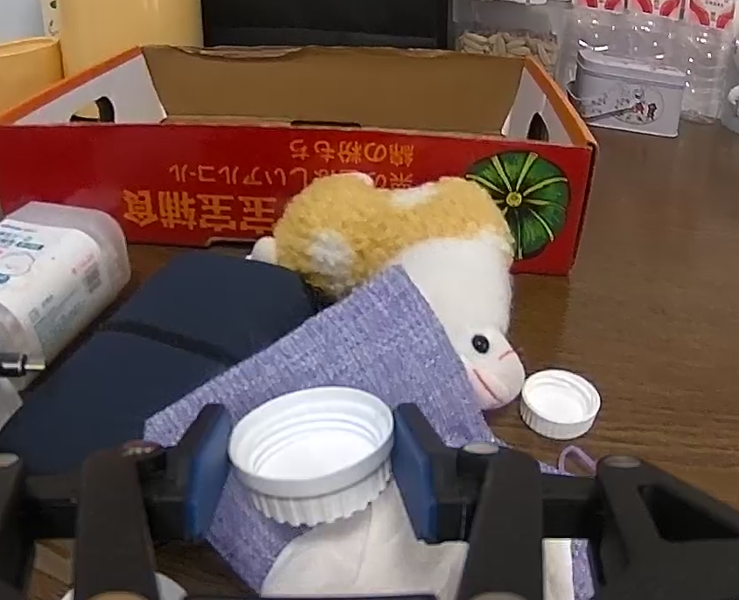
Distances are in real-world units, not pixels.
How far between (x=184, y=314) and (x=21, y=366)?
0.066 m

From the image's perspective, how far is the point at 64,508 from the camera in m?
0.087

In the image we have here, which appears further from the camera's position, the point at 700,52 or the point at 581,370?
the point at 700,52

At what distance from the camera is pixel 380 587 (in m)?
0.157

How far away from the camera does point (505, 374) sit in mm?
218

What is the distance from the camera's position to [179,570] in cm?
17.5

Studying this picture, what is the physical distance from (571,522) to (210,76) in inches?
19.85

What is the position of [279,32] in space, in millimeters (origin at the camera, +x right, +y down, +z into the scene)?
(-90, -277, 631)

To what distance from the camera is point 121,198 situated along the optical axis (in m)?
0.329

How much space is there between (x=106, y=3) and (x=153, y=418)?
0.467 m

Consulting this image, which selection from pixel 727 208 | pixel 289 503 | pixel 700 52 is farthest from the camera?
pixel 700 52

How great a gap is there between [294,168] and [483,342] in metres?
0.142

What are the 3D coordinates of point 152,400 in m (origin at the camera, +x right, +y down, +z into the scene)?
(-0.068, 0.033, 0.197)

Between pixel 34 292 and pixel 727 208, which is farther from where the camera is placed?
pixel 727 208

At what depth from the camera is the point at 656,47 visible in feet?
1.986

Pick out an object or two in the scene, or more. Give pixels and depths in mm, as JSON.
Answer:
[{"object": "soft white pouch", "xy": [382, 556], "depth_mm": 163}, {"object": "dark blue pouch", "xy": [170, 344], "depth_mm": 220}, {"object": "red cardboard box", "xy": [229, 166], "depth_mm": 312}, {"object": "plush toy", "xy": [397, 248], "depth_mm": 257}, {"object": "purple woven cloth", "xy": [353, 362], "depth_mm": 198}]

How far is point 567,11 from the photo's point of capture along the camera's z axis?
22.04 inches

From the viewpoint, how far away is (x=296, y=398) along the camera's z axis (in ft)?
0.501
